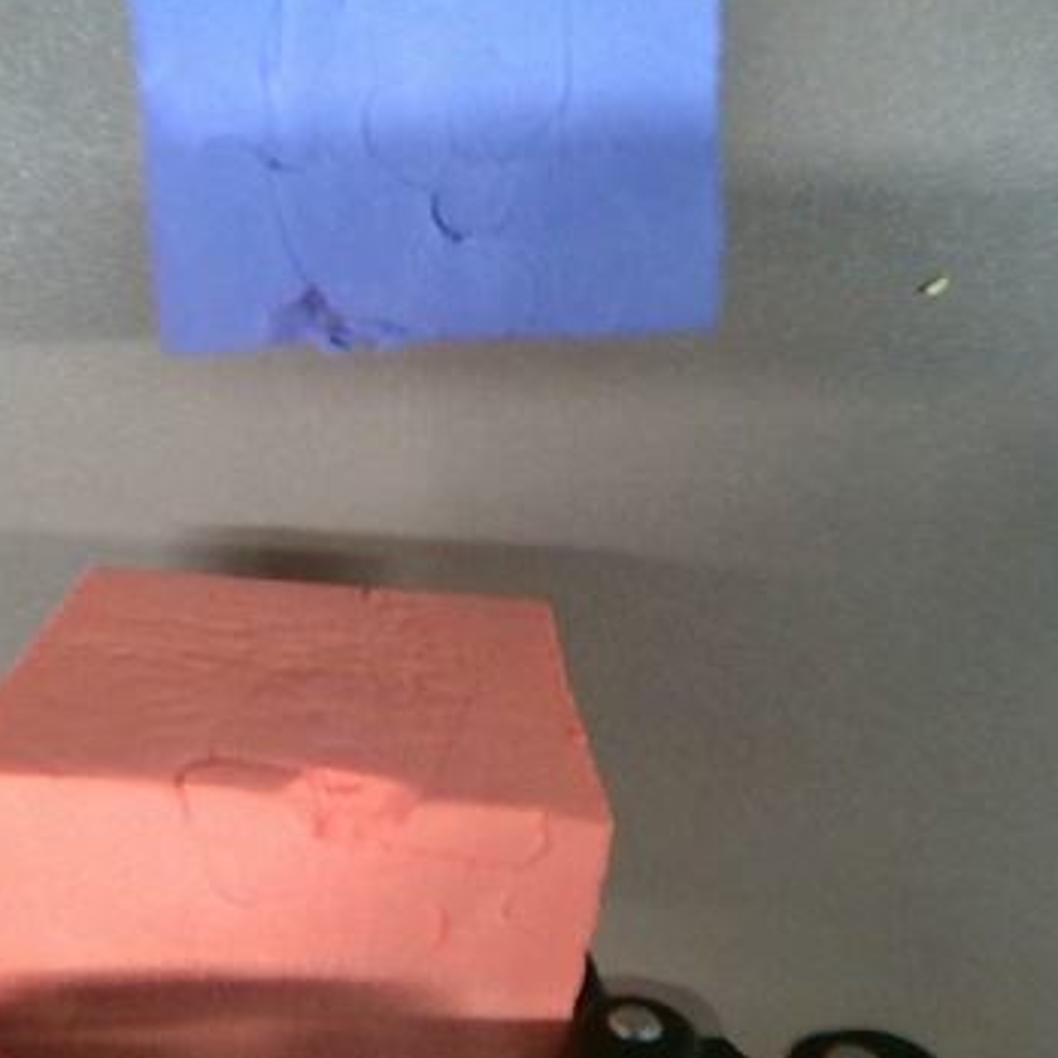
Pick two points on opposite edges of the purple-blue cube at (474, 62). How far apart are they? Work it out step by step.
True size ≈ 6.0 cm
Opposite edges: (140, 62), (716, 62)
Size in the image = 716 - 140 = 576 px
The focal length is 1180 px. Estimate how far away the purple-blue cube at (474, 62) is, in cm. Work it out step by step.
Distance from the camera = focal length · true size / size in the image = 1180 · 6.0 / 576 = 12.3 cm
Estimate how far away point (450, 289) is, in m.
0.128
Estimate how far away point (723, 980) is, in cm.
21.5
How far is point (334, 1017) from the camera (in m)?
0.120
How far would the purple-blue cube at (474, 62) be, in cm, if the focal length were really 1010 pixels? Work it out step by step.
Distance from the camera = focal length · true size / size in the image = 1010 · 6.0 / 576 = 10.5 cm
